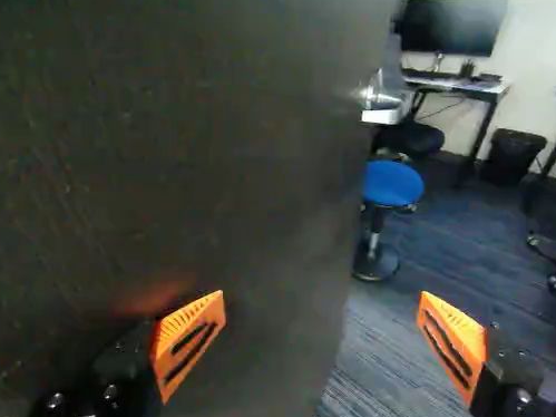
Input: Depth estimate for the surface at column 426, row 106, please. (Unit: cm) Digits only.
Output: 259.8
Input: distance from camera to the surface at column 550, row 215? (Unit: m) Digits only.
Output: 1.721
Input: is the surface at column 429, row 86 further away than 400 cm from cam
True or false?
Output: False
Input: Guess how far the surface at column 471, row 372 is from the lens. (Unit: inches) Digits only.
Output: 4.0
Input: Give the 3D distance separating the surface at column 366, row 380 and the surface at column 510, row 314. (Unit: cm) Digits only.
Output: 81.8
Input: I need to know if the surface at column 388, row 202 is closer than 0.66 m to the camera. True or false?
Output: False
